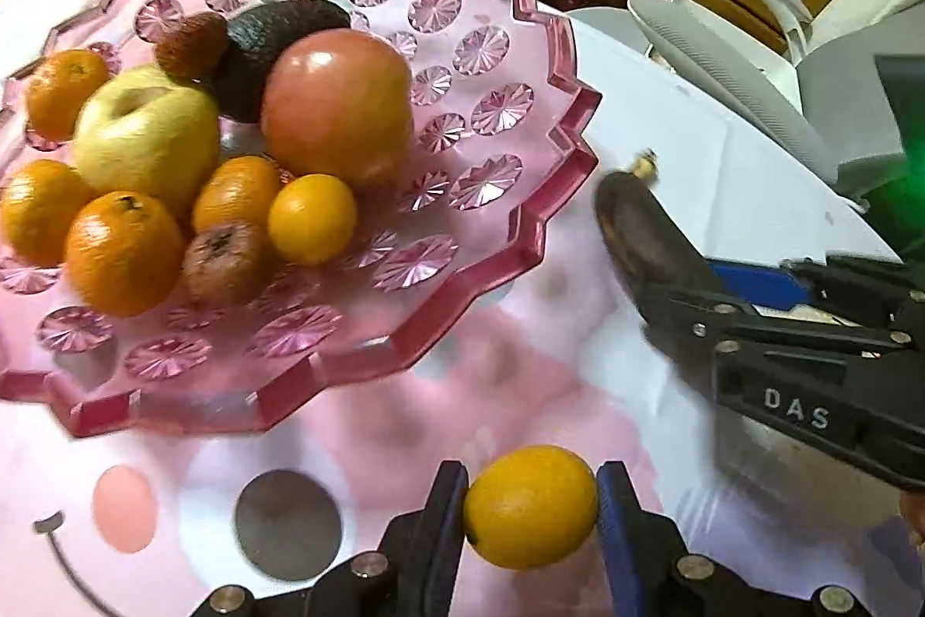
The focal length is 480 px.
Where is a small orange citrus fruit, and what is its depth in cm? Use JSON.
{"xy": [532, 507], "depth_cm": 10.3}
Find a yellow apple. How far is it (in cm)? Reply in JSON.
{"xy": [147, 136], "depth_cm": 11.4}
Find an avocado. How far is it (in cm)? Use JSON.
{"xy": [279, 35], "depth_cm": 15.0}
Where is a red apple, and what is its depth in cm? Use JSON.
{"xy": [337, 106], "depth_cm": 13.9}
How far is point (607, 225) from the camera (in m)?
0.200
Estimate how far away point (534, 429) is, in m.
0.184
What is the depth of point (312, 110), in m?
0.138
